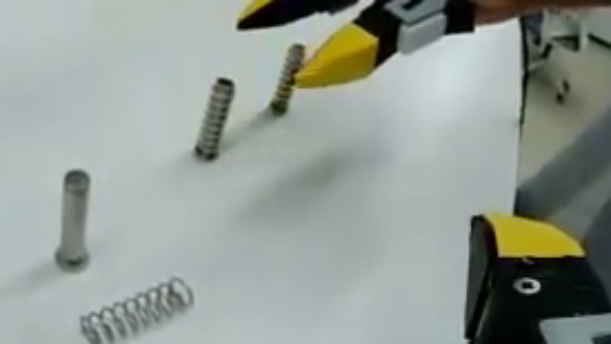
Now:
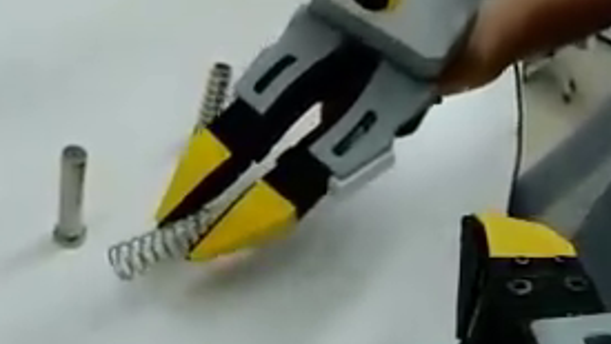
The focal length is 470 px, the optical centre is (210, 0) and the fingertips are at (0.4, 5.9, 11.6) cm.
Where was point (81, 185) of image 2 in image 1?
[83, 210]
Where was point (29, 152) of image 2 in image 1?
[29, 172]
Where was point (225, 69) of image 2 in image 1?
[228, 85]
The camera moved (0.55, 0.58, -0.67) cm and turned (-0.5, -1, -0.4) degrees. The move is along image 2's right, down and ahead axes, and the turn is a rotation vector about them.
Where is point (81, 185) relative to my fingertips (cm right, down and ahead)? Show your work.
Same point in image 1: (83, 210)
Lens distortion: too large to triangulate
Depth by eye ≈ 18.9 cm
Right of the camera ≈ -5.6 cm
Down from the camera ≈ 8.1 cm
Offset = (right, down, depth) − fingertips = (-5.6, 8.1, 18.9) − (0.4, 5.9, 11.6) = (-6.0, 2.2, 7.3) cm
Would the fingertips close on that exact spot? no
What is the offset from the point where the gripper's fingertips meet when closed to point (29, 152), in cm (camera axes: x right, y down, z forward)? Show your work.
Same point in image 1: (29, 172)
Lens distortion: too large to triangulate
Depth by eye ≈ 25.4 cm
Right of the camera ≈ -10.7 cm
Down from the camera ≈ 9.0 cm
Offset = (right, down, depth) − fingertips = (-10.7, 9.0, 25.4) − (0.4, 5.9, 11.6) = (-11.1, 3.1, 13.8) cm
Would the fingertips close on that exact spot? no
